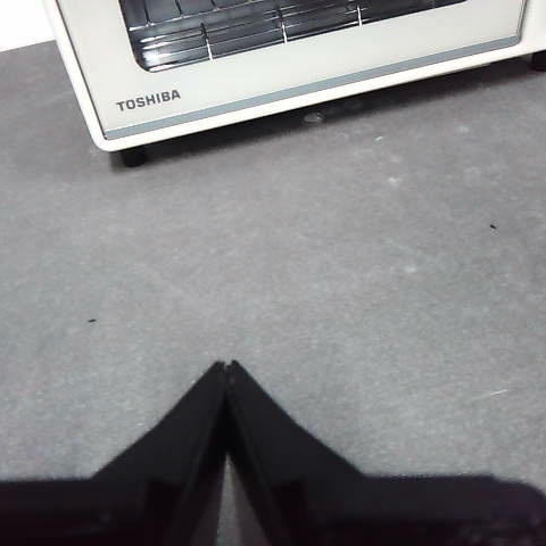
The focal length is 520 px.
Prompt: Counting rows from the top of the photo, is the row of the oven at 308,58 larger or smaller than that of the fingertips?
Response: Smaller

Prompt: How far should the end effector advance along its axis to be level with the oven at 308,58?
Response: Approx. 269 millimetres

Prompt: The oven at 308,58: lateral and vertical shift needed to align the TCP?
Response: Right by 54 millimetres; up by 84 millimetres

